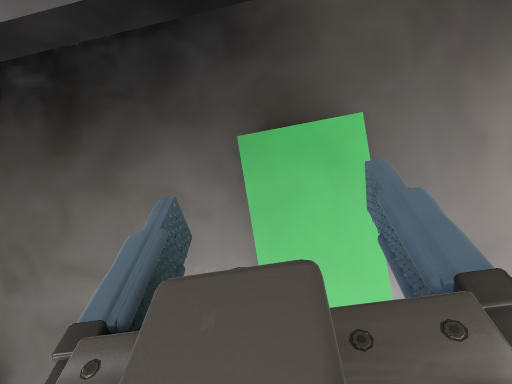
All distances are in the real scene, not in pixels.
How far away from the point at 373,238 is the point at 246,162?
9.3 centimetres

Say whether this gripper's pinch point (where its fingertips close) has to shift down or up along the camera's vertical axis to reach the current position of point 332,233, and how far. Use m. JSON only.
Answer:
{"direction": "down", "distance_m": 0.021}

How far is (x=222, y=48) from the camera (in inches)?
9.82

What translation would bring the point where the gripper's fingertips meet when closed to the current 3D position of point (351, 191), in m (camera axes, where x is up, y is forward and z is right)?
(0.005, 0.033, 0.052)

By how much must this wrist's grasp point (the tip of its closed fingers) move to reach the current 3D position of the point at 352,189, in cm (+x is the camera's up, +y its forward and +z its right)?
(0.7, 3.3, 5.2)

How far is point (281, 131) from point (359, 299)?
0.385 feet

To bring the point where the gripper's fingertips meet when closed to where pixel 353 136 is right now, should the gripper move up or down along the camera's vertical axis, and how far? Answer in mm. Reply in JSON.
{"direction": "up", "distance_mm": 40}

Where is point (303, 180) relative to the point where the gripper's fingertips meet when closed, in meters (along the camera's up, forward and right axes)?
(0.012, 0.037, 0.022)

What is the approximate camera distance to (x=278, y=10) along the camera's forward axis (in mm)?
242

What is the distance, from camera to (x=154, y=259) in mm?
119

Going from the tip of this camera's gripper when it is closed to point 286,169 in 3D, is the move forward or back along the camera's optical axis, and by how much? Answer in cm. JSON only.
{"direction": "forward", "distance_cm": 3.8}

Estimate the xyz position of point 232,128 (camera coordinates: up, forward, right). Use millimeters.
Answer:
(52, 251, -19)

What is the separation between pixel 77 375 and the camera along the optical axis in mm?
70

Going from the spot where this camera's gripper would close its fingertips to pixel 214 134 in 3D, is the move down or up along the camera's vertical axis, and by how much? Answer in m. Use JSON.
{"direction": "up", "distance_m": 0.053}

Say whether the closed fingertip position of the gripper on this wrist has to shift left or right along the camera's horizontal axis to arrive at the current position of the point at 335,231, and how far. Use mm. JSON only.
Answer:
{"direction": "right", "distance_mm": 42}

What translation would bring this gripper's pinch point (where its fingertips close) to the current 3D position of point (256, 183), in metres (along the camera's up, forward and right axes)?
(0.011, 0.041, -0.008)

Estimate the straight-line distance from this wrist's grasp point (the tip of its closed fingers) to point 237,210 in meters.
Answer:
0.098

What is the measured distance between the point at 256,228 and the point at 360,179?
0.073 m

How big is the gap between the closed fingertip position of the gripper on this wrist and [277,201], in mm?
40

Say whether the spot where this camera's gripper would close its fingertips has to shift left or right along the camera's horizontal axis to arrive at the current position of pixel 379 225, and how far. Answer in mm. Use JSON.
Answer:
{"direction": "right", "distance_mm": 47}
